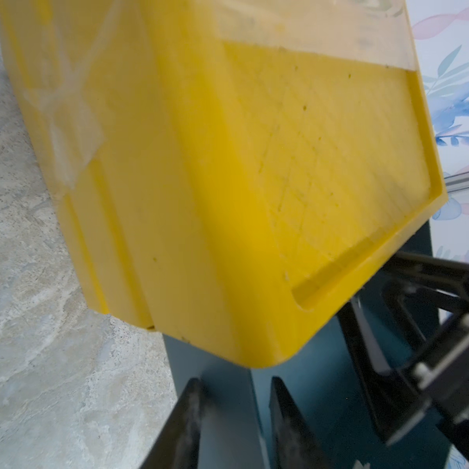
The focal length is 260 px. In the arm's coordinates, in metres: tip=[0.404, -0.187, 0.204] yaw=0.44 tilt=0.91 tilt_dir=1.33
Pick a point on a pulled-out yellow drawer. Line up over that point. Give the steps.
Pulled-out yellow drawer: pixel (229, 126)
Where the gripper would land: (108, 331)
Error right in the image: about -0.035 m, after correcting for the viewing angle (in raw pixels, the point is right of the landing spot)
Error up in the image: about 0.063 m
Image right, in the arm's axes = (cos(yaw), sin(yaw)) = (cos(0.44), sin(0.44)) = (0.905, 0.426)
Image up, in the arm's axes = (-sin(yaw), cos(yaw)) = (-0.426, 0.905)
Move = error right * image right + error up * image up = -0.035 * (0.905, 0.426) + 0.063 * (-0.426, 0.905) = (-0.059, 0.042) m
Target = tip + move = (0.404, -0.187) + (-0.059, 0.042) = (0.345, -0.145) m
Distance to move = sqrt((-0.059)^2 + 0.042^2) = 0.072 m
Lined up before moving (within 0.02 m)? 0.072 >= 0.02, so no
